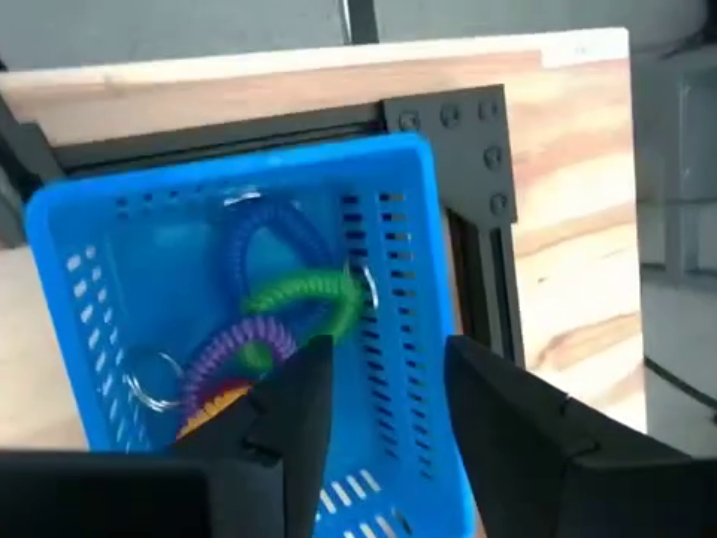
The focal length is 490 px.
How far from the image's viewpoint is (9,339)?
15.7cm

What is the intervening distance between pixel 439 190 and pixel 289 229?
0.064 m

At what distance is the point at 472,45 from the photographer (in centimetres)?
22.9

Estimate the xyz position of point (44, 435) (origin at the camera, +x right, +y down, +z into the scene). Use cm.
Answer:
(-11.0, 5.8, 16.5)

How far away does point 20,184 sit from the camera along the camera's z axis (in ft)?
0.421

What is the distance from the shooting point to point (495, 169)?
0.212 meters

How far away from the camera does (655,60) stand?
1375mm

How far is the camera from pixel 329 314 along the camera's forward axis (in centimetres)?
19.4

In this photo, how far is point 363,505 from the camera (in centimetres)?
20.4

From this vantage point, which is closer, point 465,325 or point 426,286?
point 426,286

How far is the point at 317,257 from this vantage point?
194 mm

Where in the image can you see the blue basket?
(105,284)

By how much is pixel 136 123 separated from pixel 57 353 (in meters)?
0.084

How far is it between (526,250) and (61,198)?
0.219 m

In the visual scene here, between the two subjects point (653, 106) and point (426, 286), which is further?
point (653, 106)

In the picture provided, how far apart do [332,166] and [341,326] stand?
2.77 inches

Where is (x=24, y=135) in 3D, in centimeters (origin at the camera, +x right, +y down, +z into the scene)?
(-8.7, -3.5, 12.3)

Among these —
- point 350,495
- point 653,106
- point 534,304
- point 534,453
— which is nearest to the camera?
point 534,453
